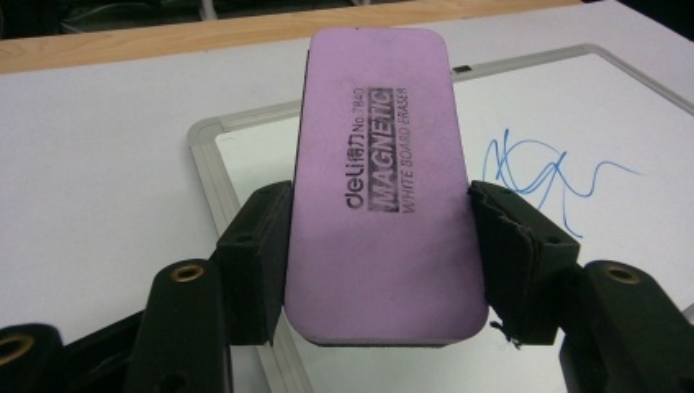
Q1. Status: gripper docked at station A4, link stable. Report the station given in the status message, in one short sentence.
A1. The station is A4.

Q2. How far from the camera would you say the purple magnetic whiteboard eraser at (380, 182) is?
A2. 9.5 cm.

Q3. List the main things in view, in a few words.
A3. Eraser, whiteboard, blue scribble, gripper, table

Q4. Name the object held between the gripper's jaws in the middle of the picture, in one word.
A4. Eraser

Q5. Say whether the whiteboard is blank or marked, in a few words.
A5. Marked with blue lines

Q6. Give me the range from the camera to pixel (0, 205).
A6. 20.9 cm.

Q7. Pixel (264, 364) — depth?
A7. 16.2 cm.

